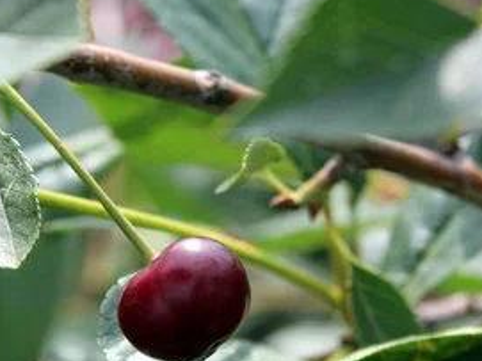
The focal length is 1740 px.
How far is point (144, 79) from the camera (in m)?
0.275
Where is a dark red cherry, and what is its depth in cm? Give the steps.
Position in the image: (185, 301)
Endpoints: (130, 342), (239, 260)
Apparent size = sqrt((239 - 130)**2 + (342 - 260)**2) = 136 px
True size ~ 1.9 cm
Distance from the camera = focal length * true size / apparent size = 1740 * 1.9 / 136 = 24.3 cm
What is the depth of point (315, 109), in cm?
19.1
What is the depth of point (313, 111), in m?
0.191
